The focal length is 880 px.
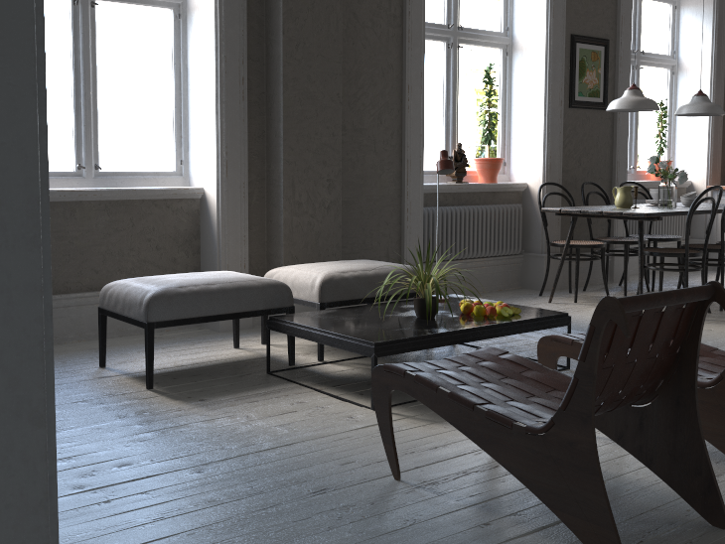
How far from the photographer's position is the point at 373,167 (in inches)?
245

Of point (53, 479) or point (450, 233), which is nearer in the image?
point (53, 479)

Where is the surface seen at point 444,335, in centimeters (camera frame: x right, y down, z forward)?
(37, 28, 400)

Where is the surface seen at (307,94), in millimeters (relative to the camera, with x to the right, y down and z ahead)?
(-351, -1129, 5564)

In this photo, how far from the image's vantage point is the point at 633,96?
21.0ft

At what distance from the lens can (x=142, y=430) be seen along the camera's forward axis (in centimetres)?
347

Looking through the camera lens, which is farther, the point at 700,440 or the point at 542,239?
the point at 542,239

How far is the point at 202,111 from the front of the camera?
18.1 ft

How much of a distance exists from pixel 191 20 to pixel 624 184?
415 cm

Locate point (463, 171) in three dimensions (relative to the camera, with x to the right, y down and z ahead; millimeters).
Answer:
(809, -811, 7064)

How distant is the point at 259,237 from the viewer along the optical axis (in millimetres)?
5680

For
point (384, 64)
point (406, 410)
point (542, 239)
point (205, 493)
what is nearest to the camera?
point (205, 493)

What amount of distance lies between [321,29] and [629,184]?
13.2 ft

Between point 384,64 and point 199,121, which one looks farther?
point 384,64

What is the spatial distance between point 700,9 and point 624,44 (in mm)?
1563

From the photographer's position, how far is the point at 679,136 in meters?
9.10

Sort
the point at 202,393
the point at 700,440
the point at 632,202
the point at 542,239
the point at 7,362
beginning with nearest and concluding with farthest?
the point at 7,362
the point at 700,440
the point at 202,393
the point at 632,202
the point at 542,239

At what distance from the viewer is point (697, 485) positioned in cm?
263

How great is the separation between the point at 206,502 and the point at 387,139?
13.0 feet

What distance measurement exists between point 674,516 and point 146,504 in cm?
160

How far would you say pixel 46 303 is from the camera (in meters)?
1.50

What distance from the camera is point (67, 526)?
2.54 metres

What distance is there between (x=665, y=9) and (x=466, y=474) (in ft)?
45.5
